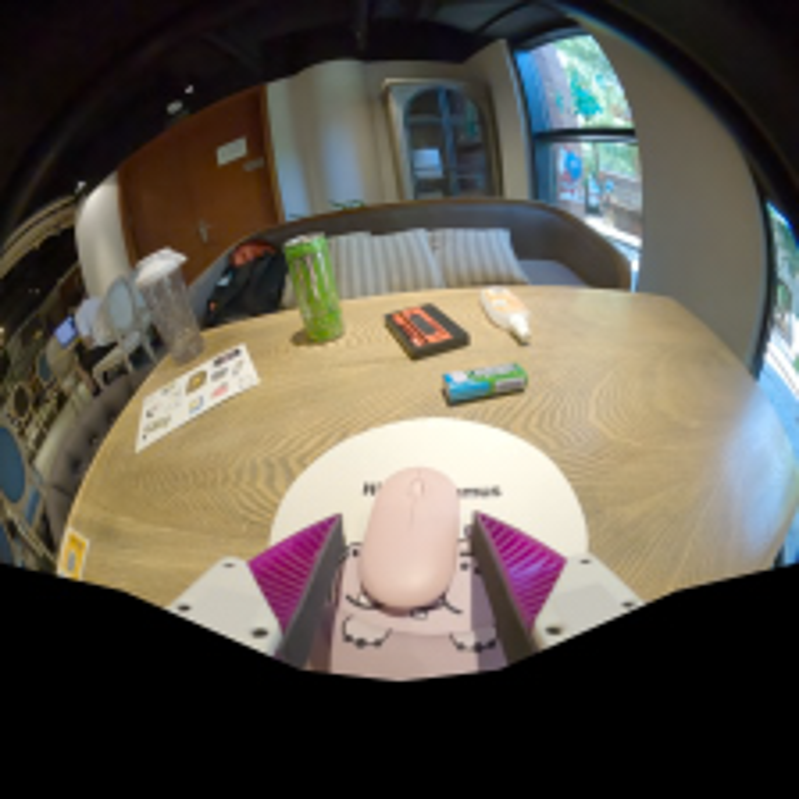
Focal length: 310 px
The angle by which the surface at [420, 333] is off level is 1 deg.
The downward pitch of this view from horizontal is 40 deg.
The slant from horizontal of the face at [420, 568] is 10 deg.
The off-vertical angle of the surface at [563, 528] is 89 deg.
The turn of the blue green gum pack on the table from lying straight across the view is 7 deg.
